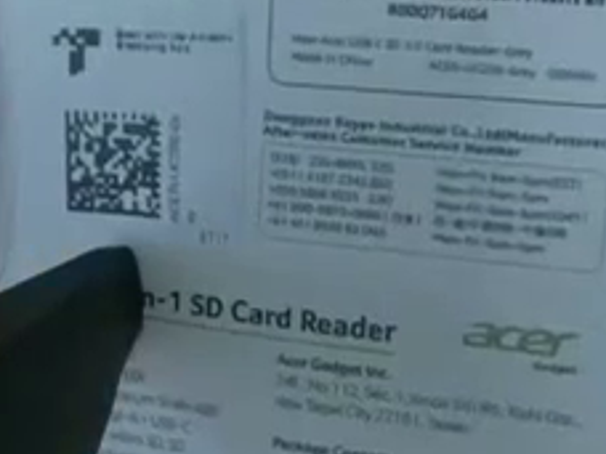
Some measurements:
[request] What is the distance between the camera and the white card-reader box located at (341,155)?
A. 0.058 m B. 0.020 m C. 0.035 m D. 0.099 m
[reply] D.
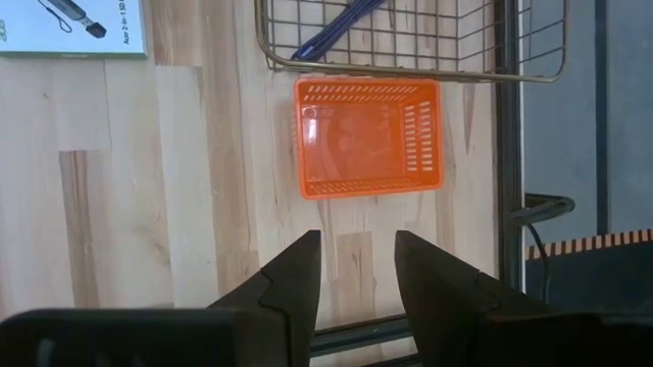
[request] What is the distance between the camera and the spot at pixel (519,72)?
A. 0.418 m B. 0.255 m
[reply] A.
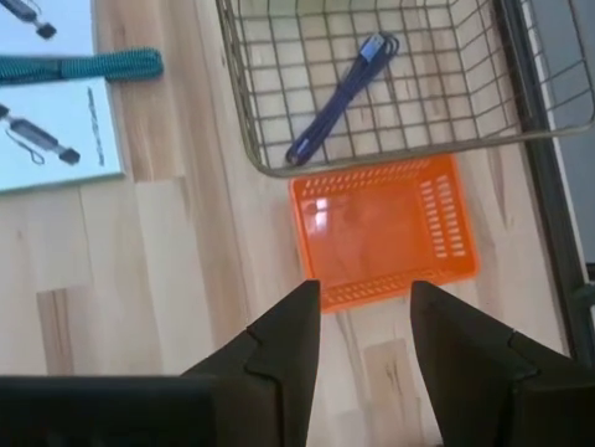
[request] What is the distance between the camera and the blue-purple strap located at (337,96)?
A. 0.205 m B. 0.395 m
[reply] B.
